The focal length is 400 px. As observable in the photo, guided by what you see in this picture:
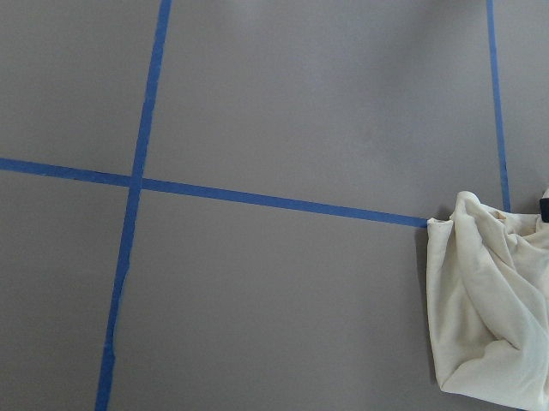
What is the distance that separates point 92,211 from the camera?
333 millimetres

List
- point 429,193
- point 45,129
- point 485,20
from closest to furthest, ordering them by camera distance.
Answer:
point 45,129
point 429,193
point 485,20

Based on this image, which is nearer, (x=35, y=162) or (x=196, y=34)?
(x=35, y=162)

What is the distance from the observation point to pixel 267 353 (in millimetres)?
348

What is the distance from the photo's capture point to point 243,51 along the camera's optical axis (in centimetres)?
40.6

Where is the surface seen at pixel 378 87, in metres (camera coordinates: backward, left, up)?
(-0.443, -0.115, 0.134)

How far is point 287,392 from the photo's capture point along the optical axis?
34.6 centimetres

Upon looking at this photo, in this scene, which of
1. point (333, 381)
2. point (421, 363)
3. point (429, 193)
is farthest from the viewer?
point (429, 193)

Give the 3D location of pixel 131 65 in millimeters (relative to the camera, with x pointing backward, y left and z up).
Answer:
(-370, 133, 132)

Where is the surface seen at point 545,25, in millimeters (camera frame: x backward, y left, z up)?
(-545, -372, 252)

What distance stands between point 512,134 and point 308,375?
375mm

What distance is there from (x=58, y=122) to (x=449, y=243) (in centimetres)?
39.3

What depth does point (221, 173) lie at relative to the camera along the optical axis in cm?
37.2

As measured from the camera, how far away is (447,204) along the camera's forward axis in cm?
43.6

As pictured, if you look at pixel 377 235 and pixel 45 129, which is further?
pixel 377 235

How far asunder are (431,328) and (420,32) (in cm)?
34.2

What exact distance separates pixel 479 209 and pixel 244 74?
275 mm

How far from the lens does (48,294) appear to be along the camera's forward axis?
12.26 inches

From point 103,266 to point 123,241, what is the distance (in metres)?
0.03

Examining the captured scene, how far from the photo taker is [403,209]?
0.42 metres

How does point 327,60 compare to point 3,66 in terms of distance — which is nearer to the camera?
point 3,66

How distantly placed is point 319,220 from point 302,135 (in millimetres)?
88

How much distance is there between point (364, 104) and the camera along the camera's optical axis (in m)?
0.43
